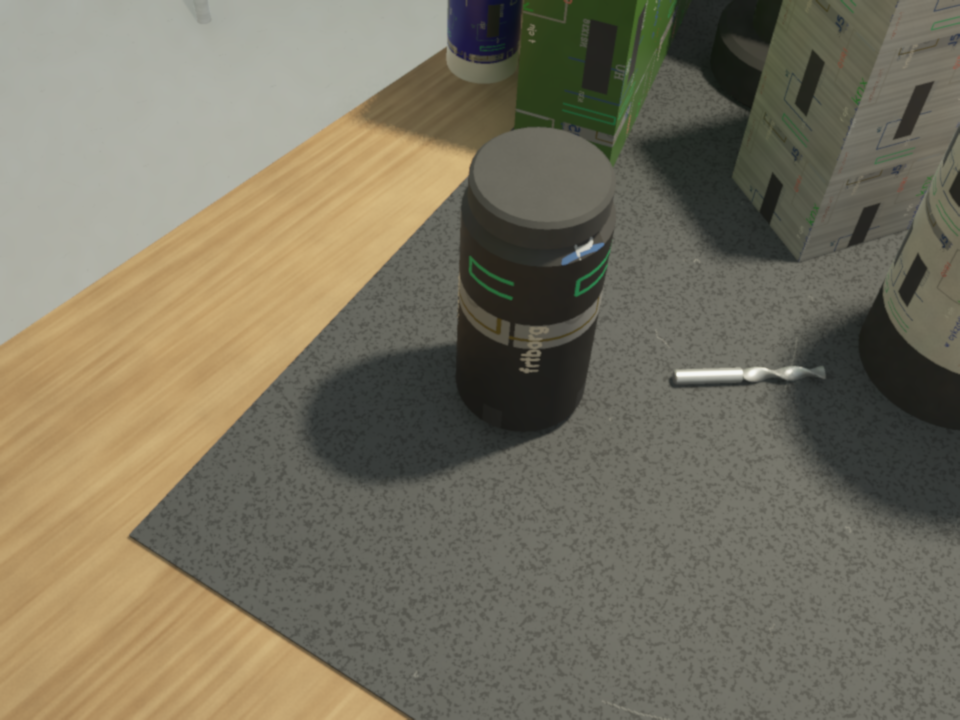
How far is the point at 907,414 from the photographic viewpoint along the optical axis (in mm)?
544

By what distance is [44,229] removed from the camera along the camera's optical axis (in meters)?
1.736

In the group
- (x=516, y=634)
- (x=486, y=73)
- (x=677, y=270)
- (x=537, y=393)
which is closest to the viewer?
(x=516, y=634)

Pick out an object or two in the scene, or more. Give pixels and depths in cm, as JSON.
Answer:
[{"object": "jar", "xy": [531, 275], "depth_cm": 43.6}]

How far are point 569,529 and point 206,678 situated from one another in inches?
6.60

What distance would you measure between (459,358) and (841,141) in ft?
0.707

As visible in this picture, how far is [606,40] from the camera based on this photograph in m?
0.567

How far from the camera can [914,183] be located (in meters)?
0.590

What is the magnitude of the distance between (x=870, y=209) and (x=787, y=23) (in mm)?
111

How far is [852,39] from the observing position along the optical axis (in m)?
0.511

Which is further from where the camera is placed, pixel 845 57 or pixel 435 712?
pixel 845 57

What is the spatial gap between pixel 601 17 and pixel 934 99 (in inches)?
6.61

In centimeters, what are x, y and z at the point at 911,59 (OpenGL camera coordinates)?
(19.9, 13.8, -50.9)

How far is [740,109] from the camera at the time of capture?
2.244ft

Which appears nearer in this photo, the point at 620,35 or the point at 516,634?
the point at 516,634

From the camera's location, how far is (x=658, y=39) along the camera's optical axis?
65.7cm

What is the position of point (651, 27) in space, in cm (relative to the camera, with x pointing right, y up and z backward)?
(9.5, 18.5, -61.6)

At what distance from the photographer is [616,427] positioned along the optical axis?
53.3 cm
